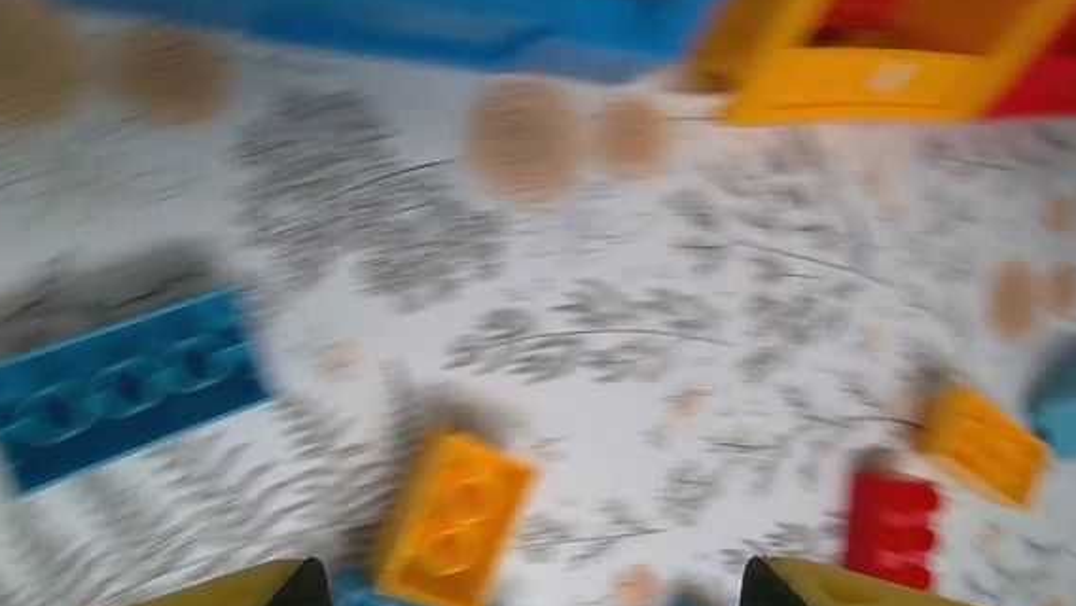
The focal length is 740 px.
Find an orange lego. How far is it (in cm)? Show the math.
Pixel: (446, 531)
Endpoints: (420, 604), (481, 442)
Apparent size = √((481 - 420)² + (604 - 442)²) = 173 px
True size ≈ 4.9 cm
Depth = focal length × true size / apparent size = 740 × 4.9 / 173 = 21.0 cm
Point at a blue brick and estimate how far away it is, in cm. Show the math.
Pixel: (71, 406)
Endpoints: (97, 332), (137, 450)
Apparent size = √((137 - 97)² + (450 - 332)²) = 125 px
True size ≈ 3.0 cm
Depth = focal length × true size / apparent size = 740 × 3.0 / 125 = 17.8 cm
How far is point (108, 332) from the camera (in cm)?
17.5
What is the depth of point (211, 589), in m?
0.08
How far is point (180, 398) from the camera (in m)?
0.18
